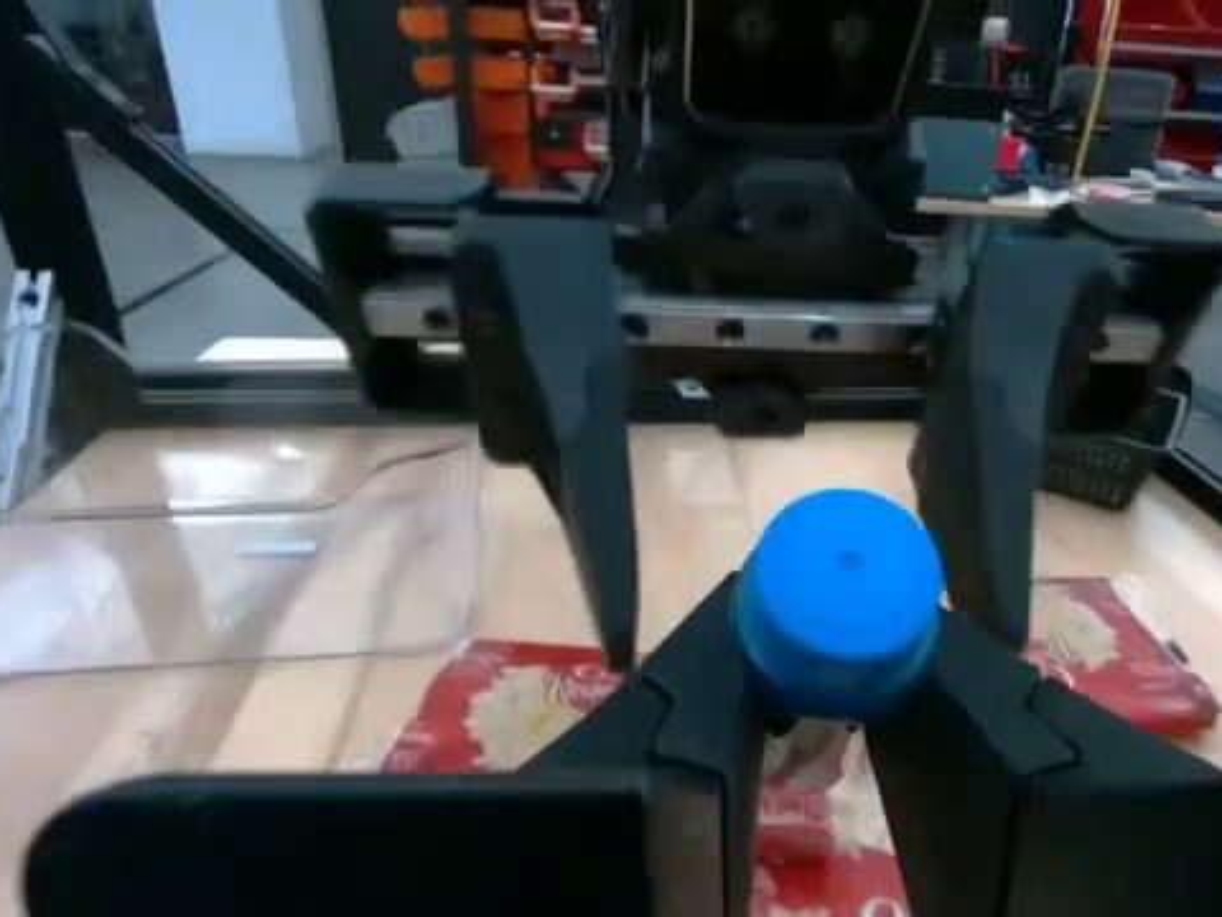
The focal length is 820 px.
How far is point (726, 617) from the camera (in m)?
0.09
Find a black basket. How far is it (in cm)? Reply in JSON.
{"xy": [1098, 467], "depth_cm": 51.7}
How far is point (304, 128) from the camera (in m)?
4.42
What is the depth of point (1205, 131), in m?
3.55
